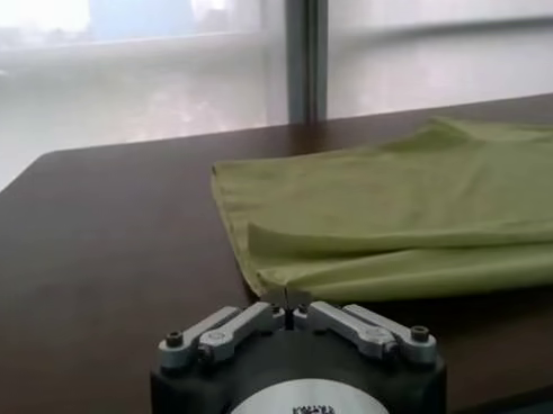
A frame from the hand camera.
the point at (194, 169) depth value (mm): 543
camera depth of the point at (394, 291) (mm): 274
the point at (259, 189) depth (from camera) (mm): 459
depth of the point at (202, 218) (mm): 412
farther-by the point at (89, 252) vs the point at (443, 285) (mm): 95
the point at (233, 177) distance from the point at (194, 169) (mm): 82
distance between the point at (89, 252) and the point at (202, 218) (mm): 118
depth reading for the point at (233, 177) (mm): 494
